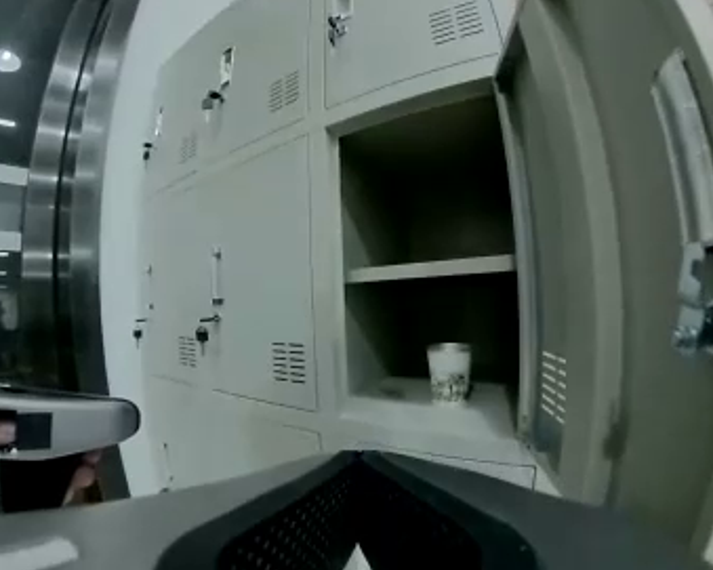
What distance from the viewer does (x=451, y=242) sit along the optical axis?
0.713 meters

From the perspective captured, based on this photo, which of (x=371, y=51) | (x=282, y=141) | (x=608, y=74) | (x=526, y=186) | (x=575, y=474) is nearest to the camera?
(x=608, y=74)

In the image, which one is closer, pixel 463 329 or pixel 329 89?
pixel 329 89

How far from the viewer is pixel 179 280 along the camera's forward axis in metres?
0.621

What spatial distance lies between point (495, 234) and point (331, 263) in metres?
0.419

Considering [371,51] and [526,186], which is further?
[371,51]

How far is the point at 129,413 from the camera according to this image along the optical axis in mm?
160

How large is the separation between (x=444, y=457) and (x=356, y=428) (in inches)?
4.85

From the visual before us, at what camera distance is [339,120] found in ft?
1.397

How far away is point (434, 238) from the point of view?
73.2cm

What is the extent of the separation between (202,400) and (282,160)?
1.568ft

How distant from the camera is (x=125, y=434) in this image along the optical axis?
0.157 meters

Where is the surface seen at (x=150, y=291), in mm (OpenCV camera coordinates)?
(-498, 11, 693)

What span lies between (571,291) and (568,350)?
0.044m

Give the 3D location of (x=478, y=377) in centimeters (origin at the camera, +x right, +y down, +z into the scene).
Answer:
(24.0, 18.1, 58.3)

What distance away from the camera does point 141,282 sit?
0.718 metres

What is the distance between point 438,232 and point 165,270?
24.90 inches

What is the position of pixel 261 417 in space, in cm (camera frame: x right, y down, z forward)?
(-15.9, 22.0, 49.2)

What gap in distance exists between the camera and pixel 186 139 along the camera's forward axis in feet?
2.069

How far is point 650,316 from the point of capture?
0.438ft

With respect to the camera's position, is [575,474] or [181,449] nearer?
[575,474]

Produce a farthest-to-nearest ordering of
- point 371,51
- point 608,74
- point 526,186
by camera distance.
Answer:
1. point 371,51
2. point 526,186
3. point 608,74

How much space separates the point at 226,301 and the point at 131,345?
15.98 inches
